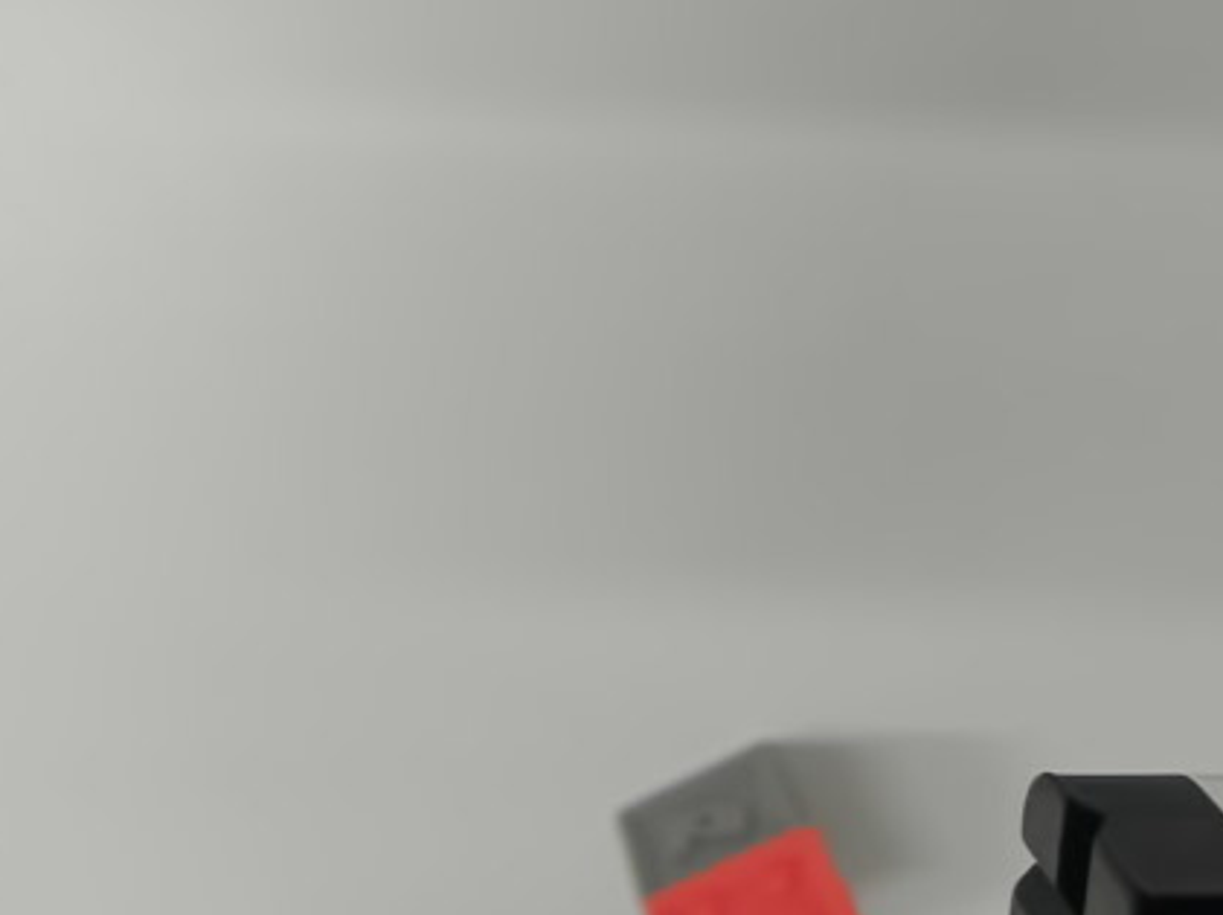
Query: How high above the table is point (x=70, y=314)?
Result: It's 0.0 cm up.
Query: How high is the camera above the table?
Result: The camera is at 42.9 cm.
